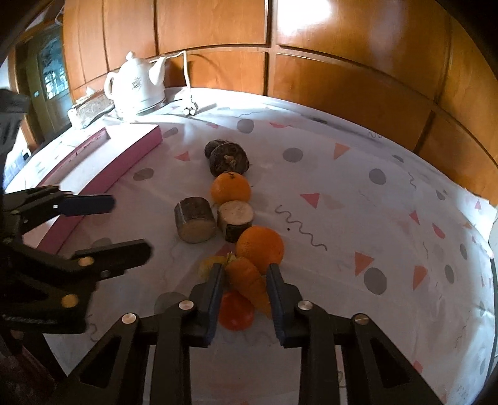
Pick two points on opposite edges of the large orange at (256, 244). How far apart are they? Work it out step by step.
Physical size ≈ 3.7 cm
Endpoints: (241, 233), (280, 261)
Size in the image = √((280 − 241)² + (261 − 233)²) = 48 px
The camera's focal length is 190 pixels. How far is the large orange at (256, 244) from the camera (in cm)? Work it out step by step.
Distance from the camera = focal length × physical size / size in the image = 190 × 3.7 / 48 = 14.6 cm
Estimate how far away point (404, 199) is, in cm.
21.6
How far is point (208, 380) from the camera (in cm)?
9.7
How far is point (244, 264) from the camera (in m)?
0.121
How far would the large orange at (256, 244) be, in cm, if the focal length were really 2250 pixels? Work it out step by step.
Distance from the camera = focal length × physical size / size in the image = 2250 × 3.7 / 48 = 173.4 cm
